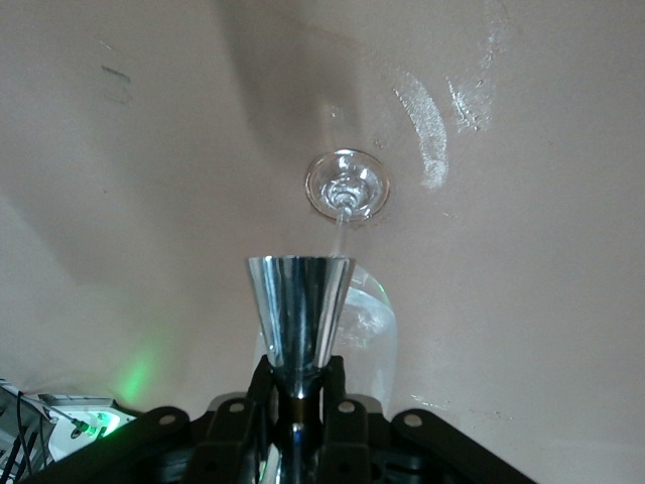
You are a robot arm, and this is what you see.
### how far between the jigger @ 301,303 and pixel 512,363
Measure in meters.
roughly 0.431 m

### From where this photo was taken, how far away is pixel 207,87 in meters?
roughly 0.273 m

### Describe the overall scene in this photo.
A black gripper holds a shiny metal double-cone measuring cup above a plain light-coloured surface. Behind it is a clear stemmed glass, and there are shiny wet-looking smears on the surface. A green glow and some electronics with cables appear at the lower left.

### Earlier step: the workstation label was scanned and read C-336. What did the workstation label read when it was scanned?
C-336

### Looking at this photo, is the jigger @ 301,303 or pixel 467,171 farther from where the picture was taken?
pixel 467,171

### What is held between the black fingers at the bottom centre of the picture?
A metal jigger

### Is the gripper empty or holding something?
Holding something

